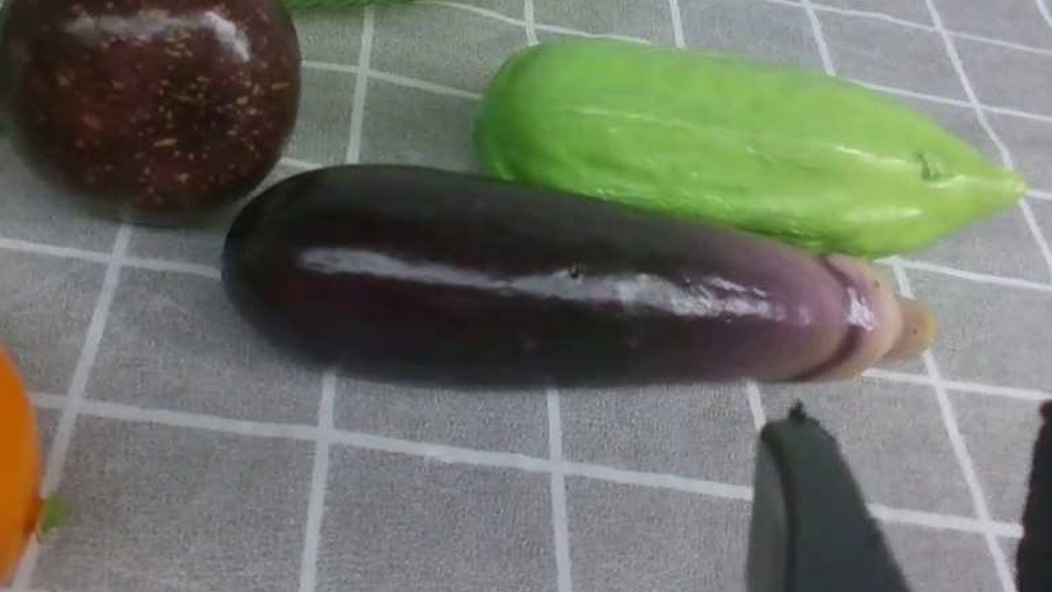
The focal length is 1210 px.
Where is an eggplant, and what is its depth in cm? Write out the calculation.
Position in the image: (541, 273)
Endpoints: (568, 385), (587, 197)
Size in the image = √((587 - 568)² + (385 - 197)²) = 189 px
True size ≈ 4.0 cm
Depth = focal length · true size / size in the image = 1210 · 4.0 / 189 = 25.6 cm
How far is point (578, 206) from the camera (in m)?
0.258
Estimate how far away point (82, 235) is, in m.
0.267
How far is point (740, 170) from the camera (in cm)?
27.5
